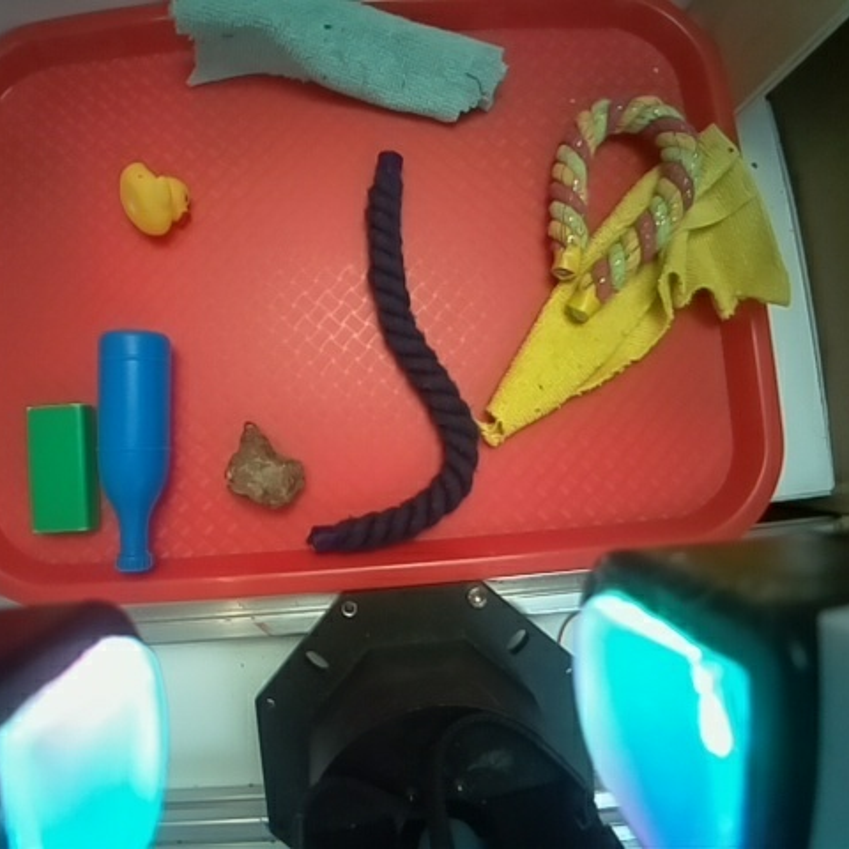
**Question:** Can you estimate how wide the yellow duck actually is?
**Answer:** Close to 3.2 centimeters.

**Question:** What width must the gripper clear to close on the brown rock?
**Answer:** I'd put it at 3.4 centimeters.

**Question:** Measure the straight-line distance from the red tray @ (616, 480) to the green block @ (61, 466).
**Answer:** Best guess: 26.3 centimeters.

